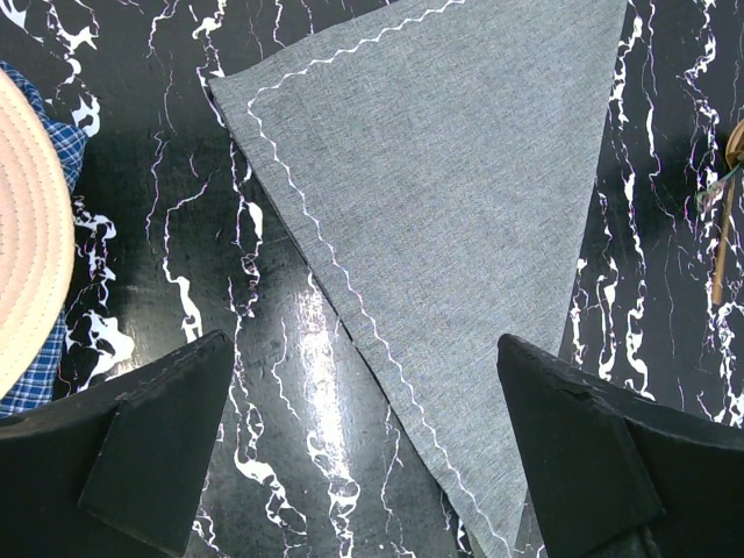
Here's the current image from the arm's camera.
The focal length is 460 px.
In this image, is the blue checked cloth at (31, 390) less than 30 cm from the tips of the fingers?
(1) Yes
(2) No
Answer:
1
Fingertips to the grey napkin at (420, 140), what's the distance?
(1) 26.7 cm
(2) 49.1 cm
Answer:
1
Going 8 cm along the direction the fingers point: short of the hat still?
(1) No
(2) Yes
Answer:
1
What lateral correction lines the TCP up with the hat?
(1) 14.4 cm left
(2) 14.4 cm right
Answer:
1
